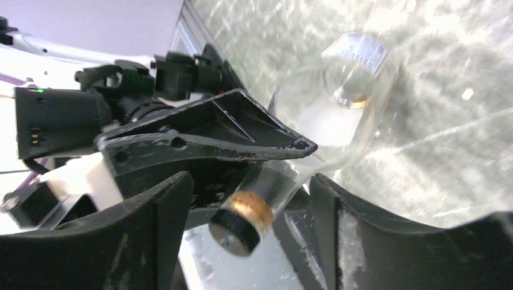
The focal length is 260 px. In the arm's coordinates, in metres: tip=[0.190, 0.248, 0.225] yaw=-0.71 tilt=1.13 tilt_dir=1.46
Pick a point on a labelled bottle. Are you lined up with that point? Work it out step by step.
Labelled bottle: pixel (330, 99)
Where the gripper would land if it went straight down: (269, 174)
Error right in the image ≈ -0.102 m, after correcting for the viewing angle (in raw pixels, the point is right of the landing spot)
Error up in the image ≈ 0.074 m
Image right, in the arm's axes = (cos(yaw), sin(yaw)) = (cos(-0.71), sin(-0.71)) = (0.758, -0.652)
Image up, in the arm's axes = (-sin(yaw), cos(yaw)) = (0.652, 0.758)
Move = error right × image right + error up × image up = -0.102 × (0.758, -0.652) + 0.074 × (0.652, 0.758) = (-0.029, 0.123) m
Goal = tip + move = (0.190, 0.248) + (-0.029, 0.123) = (0.161, 0.371) m
Length of the move = √((-0.029)² + 0.123²) = 0.126 m
Lined up (within 0.02 m)? 0.126 ≥ 0.02, so no
